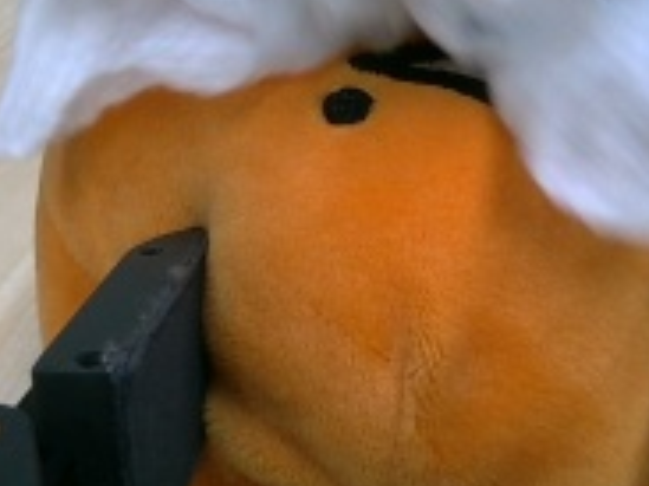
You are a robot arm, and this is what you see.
How far does the camera sit from pixel [391, 83]? 84mm.
Please tell me the depth of pixel [172, 345] as seen from the camera. 77mm.
whats closer to the camera pixel [611, 445] or pixel [168, 23] Pixel [611, 445].
What's the camera depth reading for pixel [140, 1]? 99mm.
Would you say pixel [189, 186] or pixel [5, 370] is farther from the camera? Pixel [5, 370].
I'd like to know the distance between pixel [168, 23] and pixel [189, 186]. 24mm.
